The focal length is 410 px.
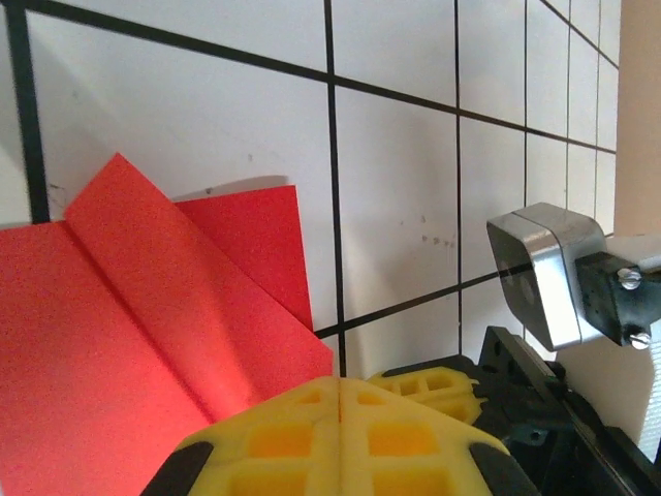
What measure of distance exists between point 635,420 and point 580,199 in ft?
1.071

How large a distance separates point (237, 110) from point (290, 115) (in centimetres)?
2.2

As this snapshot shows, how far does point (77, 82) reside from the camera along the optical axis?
3.95 inches

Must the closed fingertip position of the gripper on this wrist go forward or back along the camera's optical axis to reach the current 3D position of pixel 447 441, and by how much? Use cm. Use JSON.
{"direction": "back", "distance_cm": 2.9}

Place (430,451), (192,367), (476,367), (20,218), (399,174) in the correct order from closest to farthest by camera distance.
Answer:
1. (430,451)
2. (20,218)
3. (192,367)
4. (476,367)
5. (399,174)

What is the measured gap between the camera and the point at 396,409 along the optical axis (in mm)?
74

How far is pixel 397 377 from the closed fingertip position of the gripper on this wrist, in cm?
8.4

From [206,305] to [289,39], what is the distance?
0.097 meters

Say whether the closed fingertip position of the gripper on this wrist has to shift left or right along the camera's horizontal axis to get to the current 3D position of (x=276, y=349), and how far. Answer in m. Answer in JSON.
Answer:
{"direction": "left", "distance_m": 0.020}

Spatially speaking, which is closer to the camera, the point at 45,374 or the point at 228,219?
the point at 45,374

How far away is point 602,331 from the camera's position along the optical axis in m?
0.126

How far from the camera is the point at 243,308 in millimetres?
136

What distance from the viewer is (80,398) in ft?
0.341

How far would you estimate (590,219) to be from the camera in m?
0.127

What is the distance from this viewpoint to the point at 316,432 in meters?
0.068

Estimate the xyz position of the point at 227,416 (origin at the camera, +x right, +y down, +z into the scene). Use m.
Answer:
(-0.033, 0.054, 0.133)

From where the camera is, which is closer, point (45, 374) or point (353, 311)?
point (45, 374)

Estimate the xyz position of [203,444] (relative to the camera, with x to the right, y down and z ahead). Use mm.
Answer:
(-20, 30, 64)

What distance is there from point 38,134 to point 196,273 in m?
0.053

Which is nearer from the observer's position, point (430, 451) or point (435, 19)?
point (430, 451)

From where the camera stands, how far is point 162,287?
0.117 m

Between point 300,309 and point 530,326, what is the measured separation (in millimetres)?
86

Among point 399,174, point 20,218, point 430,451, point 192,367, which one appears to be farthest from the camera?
point 399,174

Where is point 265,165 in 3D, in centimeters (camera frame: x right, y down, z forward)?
(-2.2, -2.9, 14.1)

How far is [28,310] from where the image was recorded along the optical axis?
95 mm

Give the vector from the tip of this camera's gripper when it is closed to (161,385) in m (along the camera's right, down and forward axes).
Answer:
(-0.050, 0.005, 0.025)

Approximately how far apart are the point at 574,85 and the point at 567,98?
25 millimetres
